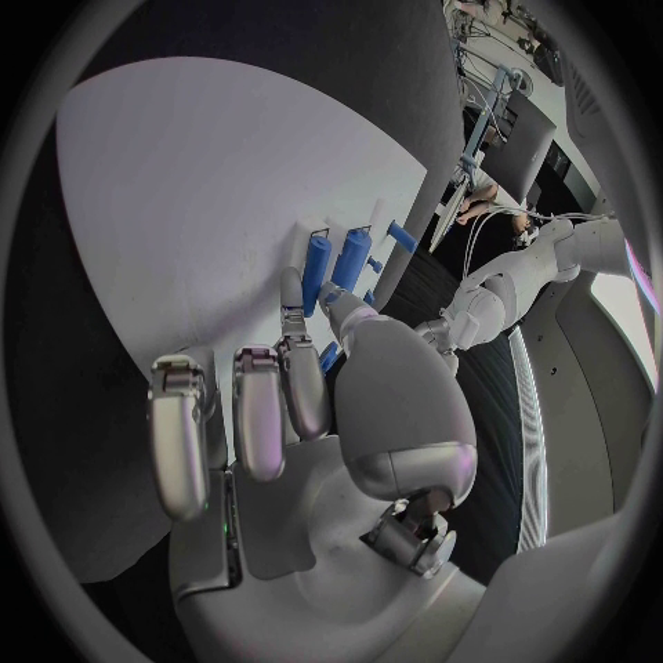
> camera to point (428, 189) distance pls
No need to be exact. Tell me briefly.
Somewhere near 13 in.
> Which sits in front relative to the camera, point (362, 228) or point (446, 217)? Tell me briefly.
Closer: point (362, 228)
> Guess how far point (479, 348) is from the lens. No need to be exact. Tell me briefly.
About 62 in.
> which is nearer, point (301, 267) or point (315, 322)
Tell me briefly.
The nearer one is point (301, 267).
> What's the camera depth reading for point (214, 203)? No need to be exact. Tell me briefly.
Roughly 3 in from the viewpoint.
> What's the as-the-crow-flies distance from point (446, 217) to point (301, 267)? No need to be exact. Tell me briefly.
Estimated: 66 in.
